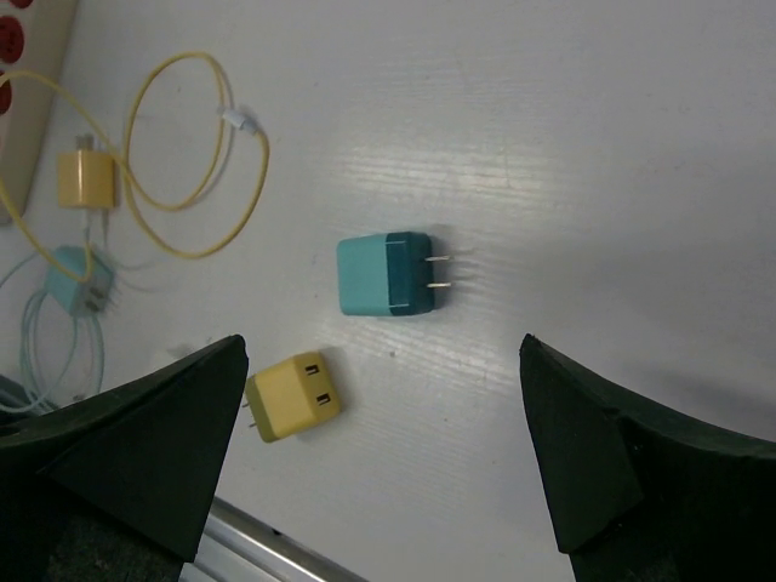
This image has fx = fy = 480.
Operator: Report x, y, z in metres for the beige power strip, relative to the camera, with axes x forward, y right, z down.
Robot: (0.377, -0.290, -0.211)
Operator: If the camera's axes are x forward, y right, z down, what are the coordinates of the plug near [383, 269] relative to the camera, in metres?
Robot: (0.233, -0.007, -0.009)
